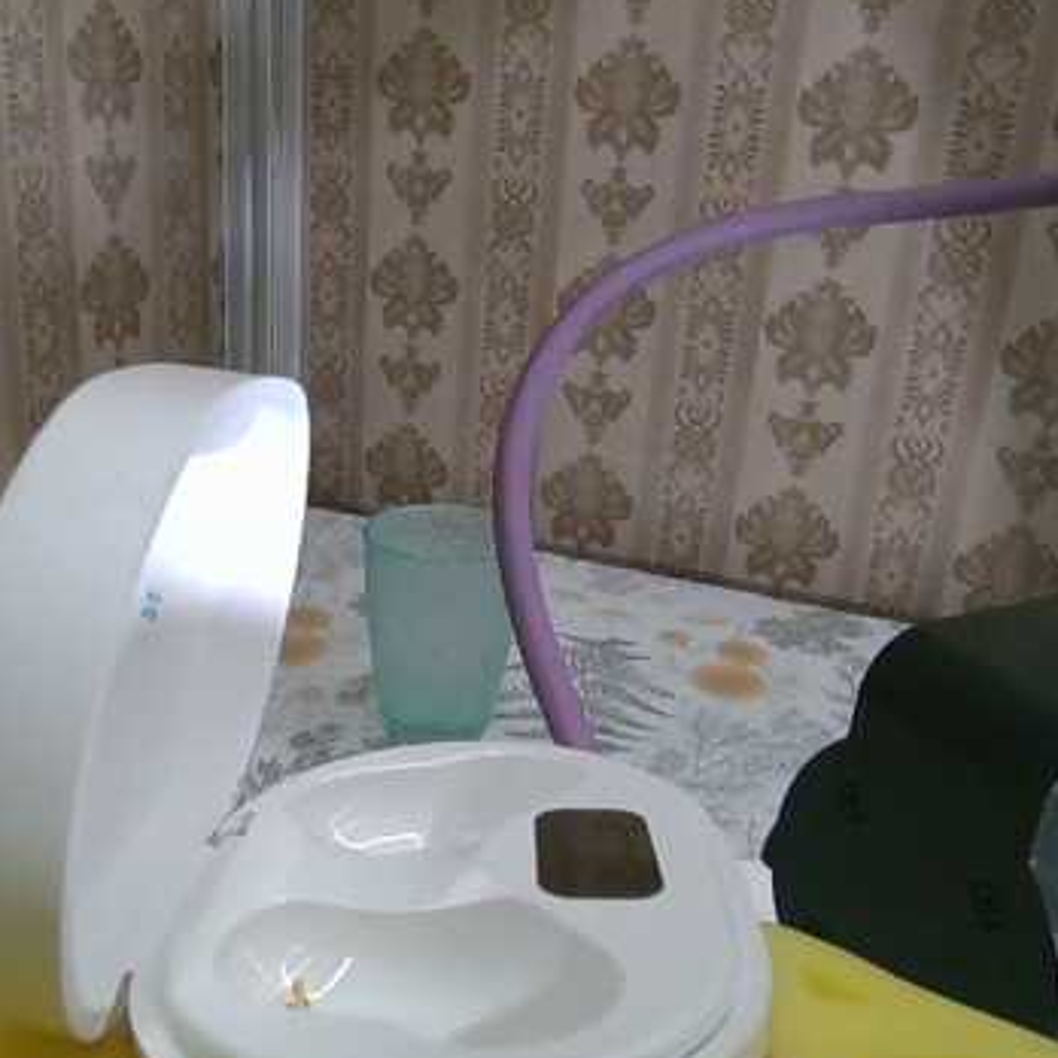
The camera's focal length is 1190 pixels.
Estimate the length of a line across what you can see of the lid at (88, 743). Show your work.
Actual span ~ 3.7 cm
Endpoints: (17, 1017), (186, 370)
Apparent span = sqrt((186 - 17)**2 + (1017 - 370)**2) = 669 px
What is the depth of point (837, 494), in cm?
77.5
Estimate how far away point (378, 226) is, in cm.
84.1
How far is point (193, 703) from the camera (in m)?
0.096
